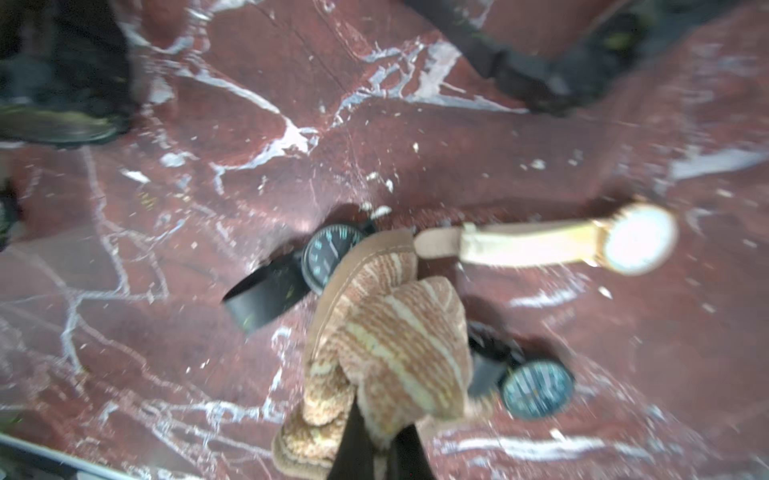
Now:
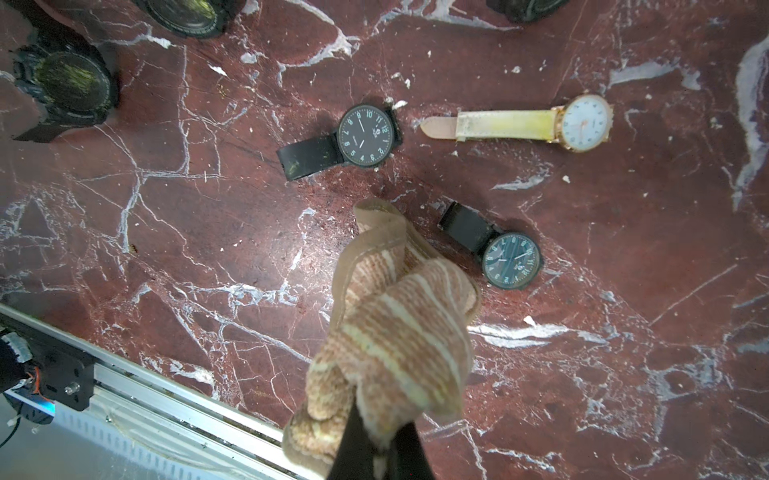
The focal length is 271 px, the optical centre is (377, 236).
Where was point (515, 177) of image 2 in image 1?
[538, 291]
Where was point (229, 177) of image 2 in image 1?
[179, 296]
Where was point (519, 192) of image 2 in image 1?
[544, 308]
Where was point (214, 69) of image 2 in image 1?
[130, 174]
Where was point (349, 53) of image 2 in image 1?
[305, 150]
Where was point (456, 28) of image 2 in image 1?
[452, 112]
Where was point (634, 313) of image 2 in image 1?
[685, 428]
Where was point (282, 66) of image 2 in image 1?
[219, 169]
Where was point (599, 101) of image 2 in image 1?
[660, 213]
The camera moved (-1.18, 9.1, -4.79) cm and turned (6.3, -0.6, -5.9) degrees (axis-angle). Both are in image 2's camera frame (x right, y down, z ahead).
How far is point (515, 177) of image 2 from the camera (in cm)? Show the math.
Match in image 1: (538, 291)
Lens distortion: small
With the camera's turn undone = (538, 291) rotated by (-6.3, 0.6, 5.9) degrees = (539, 341)
Disparity in y = 341 - 177 = 164 px
Pixels from centre = 341 - 236 = 105 px
Depth = (focal length * move down - pixels from centre * move ahead) / disparity = (271 * 9.1 - 105 * (-4.79)) / 164 = (2466.1 - (-502.95)) / 164 = 2969.05 / 164 = 18.1 cm
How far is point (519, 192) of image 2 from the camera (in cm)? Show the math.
Match in image 1: (544, 308)
Lens distortion: small
With the camera's turn undone = (544, 308) rotated by (-6.3, 0.6, 5.9) degrees = (545, 360)
Disparity in y = 360 - 192 = 168 px
Pixels from centre = 360 - 236 = 124 px
Depth = (focal length * move down - pixels from centre * move ahead) / disparity = (271 * 9.1 - 124 * (-4.79)) / 168 = (2466.1 - (-593.96)) / 168 = 3060.06 / 168 = 18.2 cm
